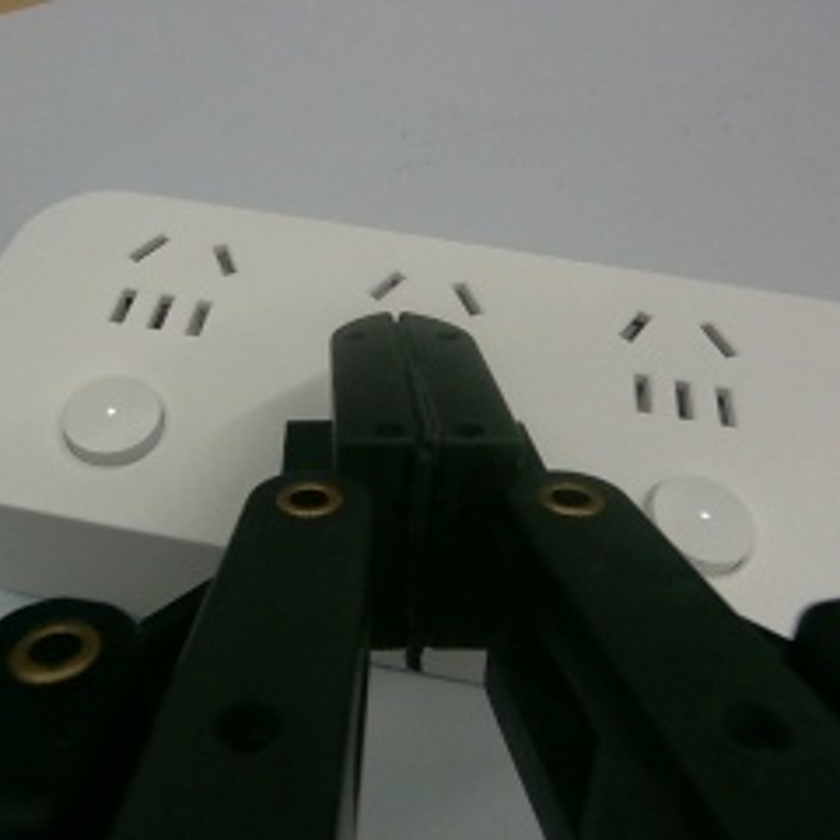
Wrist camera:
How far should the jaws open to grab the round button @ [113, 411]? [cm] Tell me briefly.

The breadth of the round button @ [113, 411] is about 1.4cm.

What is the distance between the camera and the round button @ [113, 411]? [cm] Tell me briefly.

From the viewpoint of this photo, the round button @ [113, 411] is 11.0cm away.

